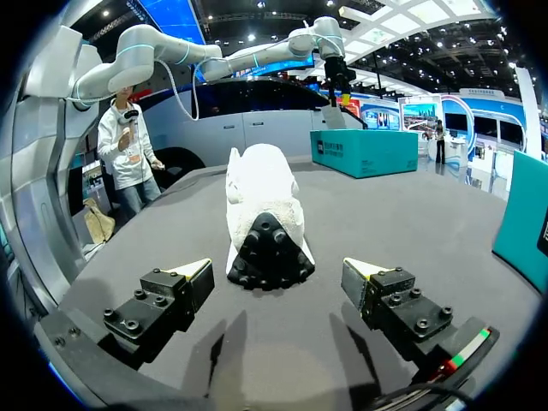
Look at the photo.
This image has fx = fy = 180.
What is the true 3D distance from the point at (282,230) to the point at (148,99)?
331.0 cm
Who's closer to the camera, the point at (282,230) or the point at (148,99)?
the point at (282,230)
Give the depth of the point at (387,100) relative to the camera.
527.9 cm
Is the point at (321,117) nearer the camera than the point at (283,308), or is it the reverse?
the point at (283,308)
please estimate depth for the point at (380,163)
47.8 cm
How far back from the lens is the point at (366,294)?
6.8 cm
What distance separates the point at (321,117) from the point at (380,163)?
248.6 cm
